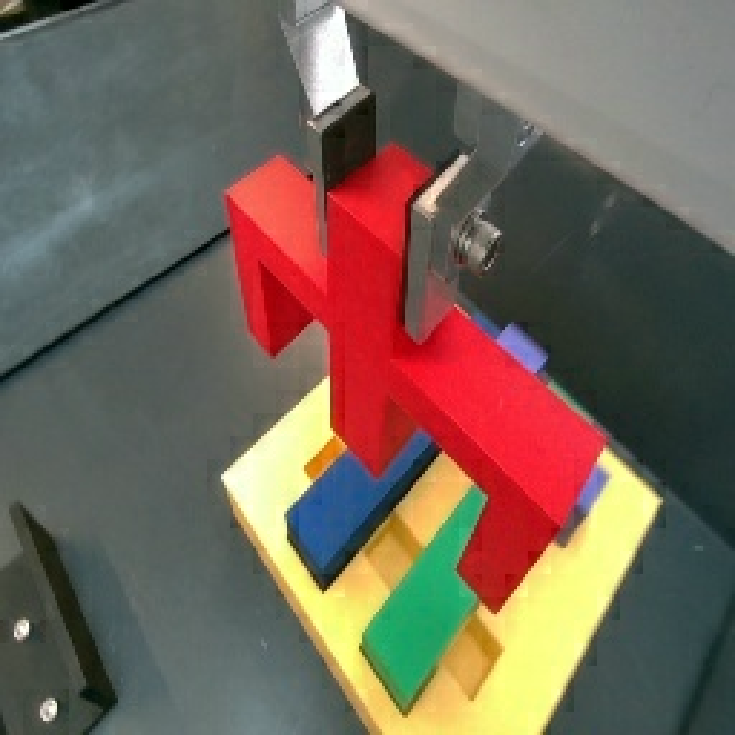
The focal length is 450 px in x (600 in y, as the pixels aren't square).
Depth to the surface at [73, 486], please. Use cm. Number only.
37.3

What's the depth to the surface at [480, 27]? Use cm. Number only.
7.3

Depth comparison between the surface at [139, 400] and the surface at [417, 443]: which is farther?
surface at [139, 400]

